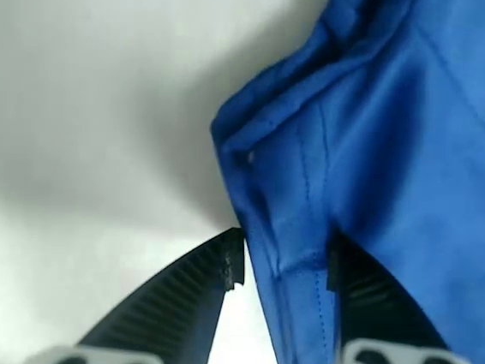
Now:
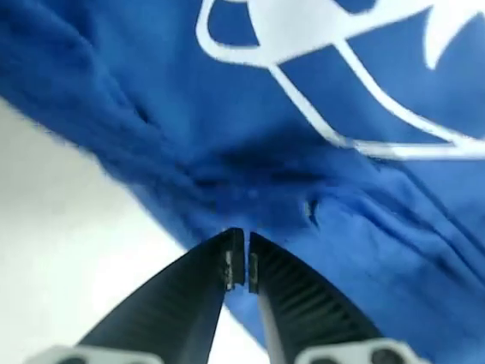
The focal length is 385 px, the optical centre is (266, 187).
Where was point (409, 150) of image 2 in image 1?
out of view
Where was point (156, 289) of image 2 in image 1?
on the gripper
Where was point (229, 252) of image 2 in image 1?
on the gripper
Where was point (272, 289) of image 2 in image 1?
on the gripper
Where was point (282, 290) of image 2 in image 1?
on the gripper
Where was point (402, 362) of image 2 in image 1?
on the gripper
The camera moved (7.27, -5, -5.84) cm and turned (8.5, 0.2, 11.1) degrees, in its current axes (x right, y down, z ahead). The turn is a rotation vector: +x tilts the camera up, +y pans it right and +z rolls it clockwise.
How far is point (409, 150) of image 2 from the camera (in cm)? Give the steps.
Same point in image 1: out of view, so can't triangulate
Depth ~ 13.5 cm
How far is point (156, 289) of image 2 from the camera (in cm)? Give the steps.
Same point in image 1: it moves with the camera, so can't triangulate
Depth ~ 9.9 cm
